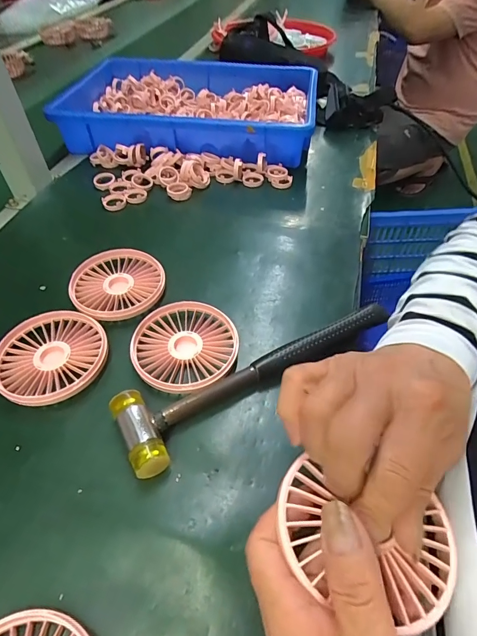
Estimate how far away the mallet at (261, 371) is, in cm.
30.6
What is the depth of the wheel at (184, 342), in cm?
32.1
